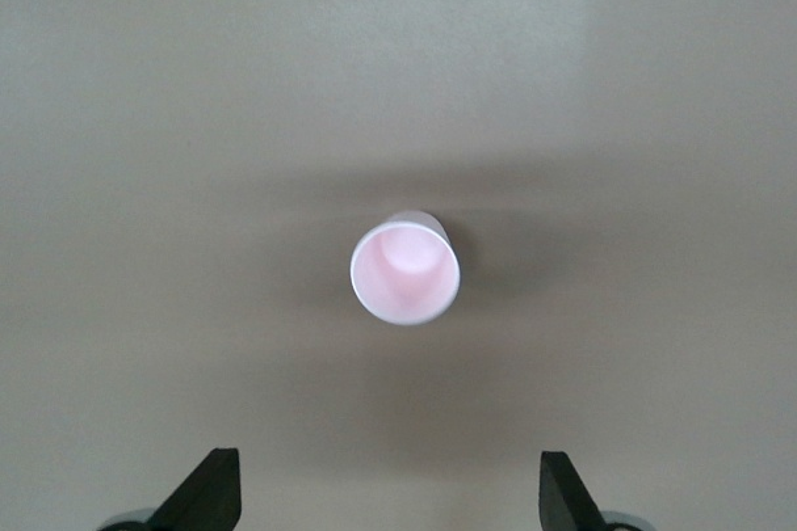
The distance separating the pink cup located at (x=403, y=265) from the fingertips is 10.8 inches.
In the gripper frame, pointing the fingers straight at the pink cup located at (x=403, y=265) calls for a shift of 0.3 inches left and 1.7 inches up.
